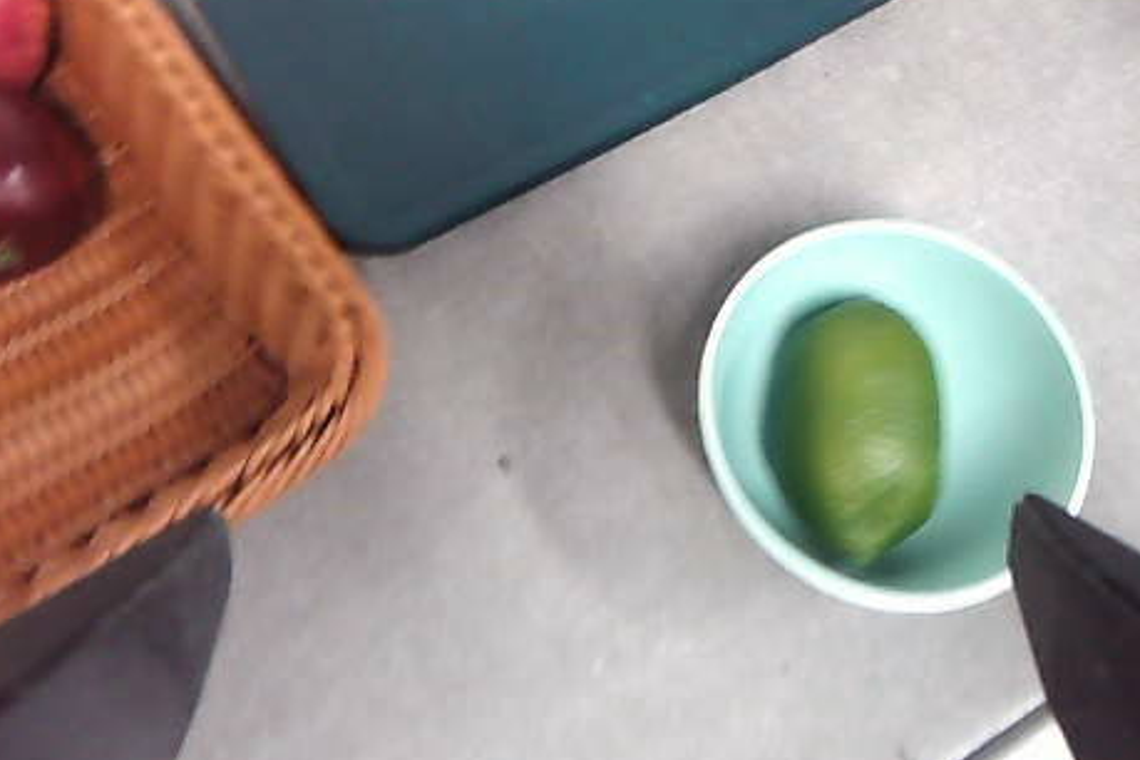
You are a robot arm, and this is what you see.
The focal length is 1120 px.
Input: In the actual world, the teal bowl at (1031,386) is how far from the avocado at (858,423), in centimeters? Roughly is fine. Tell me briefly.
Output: The Euclidean distance from the teal bowl at (1031,386) to the avocado at (858,423) measures 6 cm.
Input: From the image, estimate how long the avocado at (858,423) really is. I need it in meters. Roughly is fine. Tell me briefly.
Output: The longest visible dimension of the avocado at (858,423) is 0.08 m.
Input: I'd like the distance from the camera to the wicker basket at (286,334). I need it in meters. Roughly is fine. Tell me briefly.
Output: The wicker basket at (286,334) sits 0.36 m from the camera.
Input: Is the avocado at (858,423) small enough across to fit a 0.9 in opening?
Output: Nope
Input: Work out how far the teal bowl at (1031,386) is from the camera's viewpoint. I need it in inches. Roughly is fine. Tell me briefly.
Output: Seen from the camera, the teal bowl at (1031,386) lies at a depth of 14 in.
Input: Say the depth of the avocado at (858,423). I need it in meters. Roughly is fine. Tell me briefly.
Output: Measured from the camera, the avocado at (858,423) is 0.34 m away.
